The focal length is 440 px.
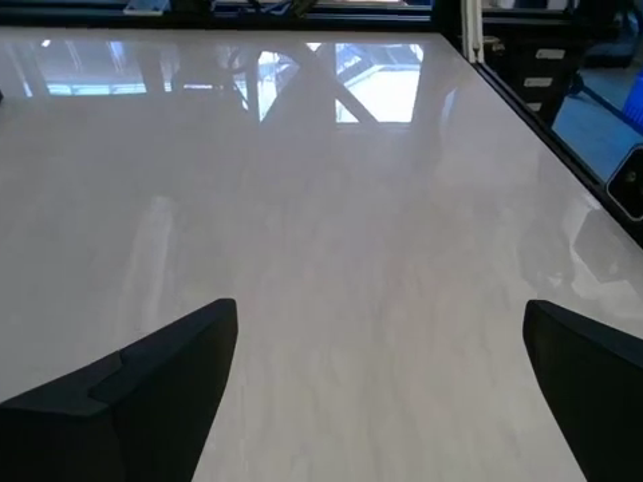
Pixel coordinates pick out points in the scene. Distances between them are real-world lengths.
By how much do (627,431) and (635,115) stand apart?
9.010 ft

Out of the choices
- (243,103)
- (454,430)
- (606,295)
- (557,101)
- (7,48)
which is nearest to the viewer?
(454,430)

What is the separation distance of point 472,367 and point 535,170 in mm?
218

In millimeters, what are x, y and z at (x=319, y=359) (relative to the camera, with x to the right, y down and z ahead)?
(-1, 62, 226)

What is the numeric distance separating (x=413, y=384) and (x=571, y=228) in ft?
0.614

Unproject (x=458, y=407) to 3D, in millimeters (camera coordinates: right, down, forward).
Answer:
(67, 82, 210)

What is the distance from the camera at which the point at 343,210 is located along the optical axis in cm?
31.6

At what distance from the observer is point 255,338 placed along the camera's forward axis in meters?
0.233

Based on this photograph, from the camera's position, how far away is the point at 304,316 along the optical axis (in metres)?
0.245

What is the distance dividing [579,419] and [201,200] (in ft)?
0.918

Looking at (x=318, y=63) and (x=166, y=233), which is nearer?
(x=166, y=233)

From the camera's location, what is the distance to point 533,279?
0.275m

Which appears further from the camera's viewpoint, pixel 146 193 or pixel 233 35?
pixel 233 35

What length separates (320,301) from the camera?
254 millimetres

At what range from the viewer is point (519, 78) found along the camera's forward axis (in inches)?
26.54

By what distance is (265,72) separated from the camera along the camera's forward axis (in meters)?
0.488

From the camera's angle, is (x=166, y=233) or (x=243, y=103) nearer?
(x=166, y=233)

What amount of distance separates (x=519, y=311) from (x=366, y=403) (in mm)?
113

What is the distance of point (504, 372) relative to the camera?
8.87 inches

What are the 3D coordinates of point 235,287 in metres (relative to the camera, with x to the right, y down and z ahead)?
(-0.051, 0.028, 0.259)

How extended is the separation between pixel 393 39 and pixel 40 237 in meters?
0.499

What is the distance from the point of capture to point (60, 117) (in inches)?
15.55

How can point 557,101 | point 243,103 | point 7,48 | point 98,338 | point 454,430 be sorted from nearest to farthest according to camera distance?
1. point 454,430
2. point 98,338
3. point 243,103
4. point 7,48
5. point 557,101
